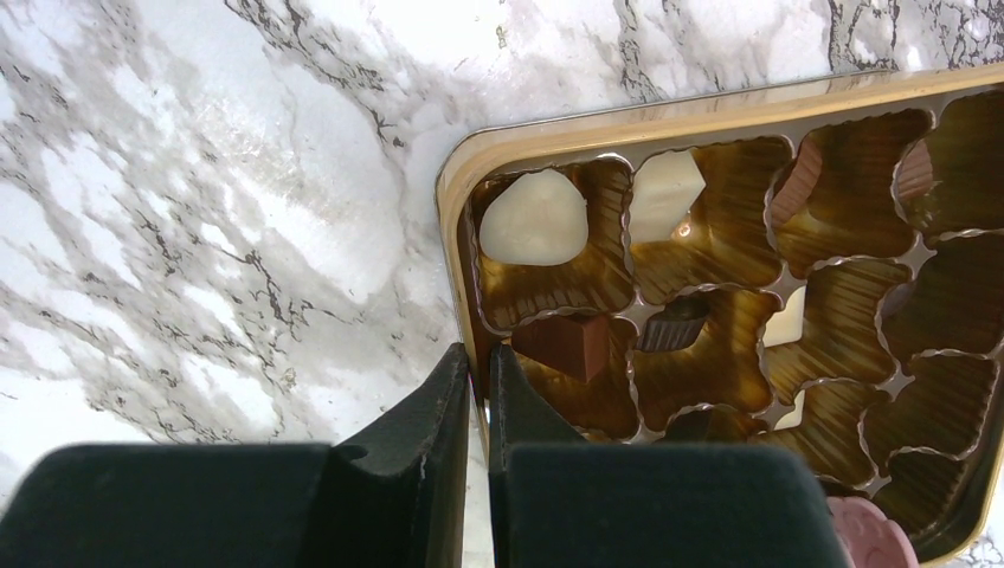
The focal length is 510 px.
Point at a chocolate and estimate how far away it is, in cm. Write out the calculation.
Position in the image: (566, 340)
Endpoints: (560, 316), (560, 372)
Apparent size = 372 - 316 = 56 px
Real size ≈ 1.9 cm
Depth = focal length × real size / apparent size = 510 × 1.9 / 56 = 17.3 cm
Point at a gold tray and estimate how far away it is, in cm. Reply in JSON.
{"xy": [894, 373], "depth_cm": 18.5}
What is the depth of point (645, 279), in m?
0.172
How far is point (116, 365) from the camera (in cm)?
18.8
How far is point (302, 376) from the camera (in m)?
0.198
